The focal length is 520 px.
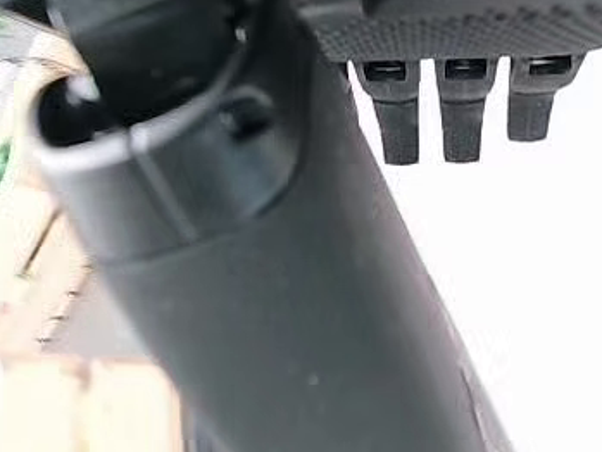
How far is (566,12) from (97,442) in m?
0.480

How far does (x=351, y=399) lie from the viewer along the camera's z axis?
0.229 feet

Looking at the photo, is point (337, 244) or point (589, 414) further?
point (589, 414)

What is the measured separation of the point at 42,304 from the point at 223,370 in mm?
898

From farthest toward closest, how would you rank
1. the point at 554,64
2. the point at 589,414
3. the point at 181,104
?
the point at 589,414, the point at 554,64, the point at 181,104

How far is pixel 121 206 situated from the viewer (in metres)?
0.056

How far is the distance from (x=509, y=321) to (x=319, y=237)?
0.703 metres

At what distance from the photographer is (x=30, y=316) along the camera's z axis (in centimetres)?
89.2

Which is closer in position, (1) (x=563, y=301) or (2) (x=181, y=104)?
(2) (x=181, y=104)

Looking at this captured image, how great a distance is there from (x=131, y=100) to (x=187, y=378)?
0.108ft

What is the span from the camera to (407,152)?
0.164 m

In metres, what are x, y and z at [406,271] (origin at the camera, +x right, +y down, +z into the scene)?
(0.015, 0.006, 0.072)

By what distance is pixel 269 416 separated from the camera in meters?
0.069

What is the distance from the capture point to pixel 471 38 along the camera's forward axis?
74 millimetres

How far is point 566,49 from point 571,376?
2.082 feet

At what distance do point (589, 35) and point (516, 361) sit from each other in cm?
67.9

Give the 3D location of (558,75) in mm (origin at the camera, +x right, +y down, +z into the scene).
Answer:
(62, -37, 117)

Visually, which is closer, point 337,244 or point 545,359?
point 337,244

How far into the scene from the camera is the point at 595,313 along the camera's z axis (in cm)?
58.8

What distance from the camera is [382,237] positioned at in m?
0.068

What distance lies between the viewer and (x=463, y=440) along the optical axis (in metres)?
0.082

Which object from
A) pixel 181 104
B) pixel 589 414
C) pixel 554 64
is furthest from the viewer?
pixel 589 414

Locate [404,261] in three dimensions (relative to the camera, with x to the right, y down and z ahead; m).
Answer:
(0.014, 0.005, 0.072)
